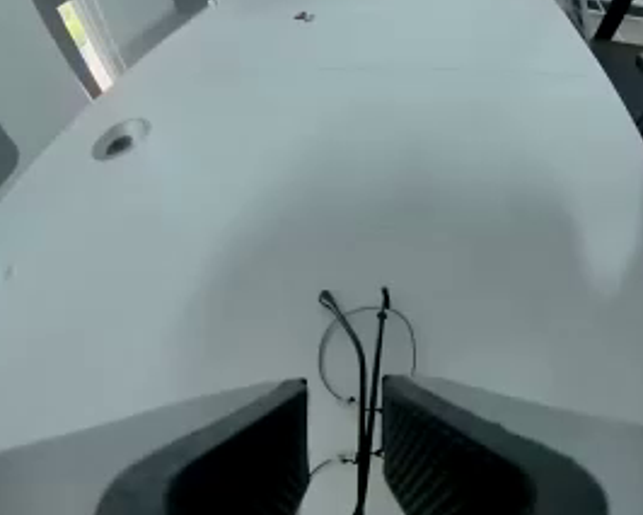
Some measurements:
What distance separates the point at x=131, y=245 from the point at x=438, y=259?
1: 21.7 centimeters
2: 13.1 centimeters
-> 1
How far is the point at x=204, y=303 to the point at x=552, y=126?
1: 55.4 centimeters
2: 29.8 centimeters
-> 2
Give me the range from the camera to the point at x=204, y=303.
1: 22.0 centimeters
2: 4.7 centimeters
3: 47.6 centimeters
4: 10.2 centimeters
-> 1
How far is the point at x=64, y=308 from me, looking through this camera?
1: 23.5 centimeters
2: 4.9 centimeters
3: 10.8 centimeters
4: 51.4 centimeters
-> 1
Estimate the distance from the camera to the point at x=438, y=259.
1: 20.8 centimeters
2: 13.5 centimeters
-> 1
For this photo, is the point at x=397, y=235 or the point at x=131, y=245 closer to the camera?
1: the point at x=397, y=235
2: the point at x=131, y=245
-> 1
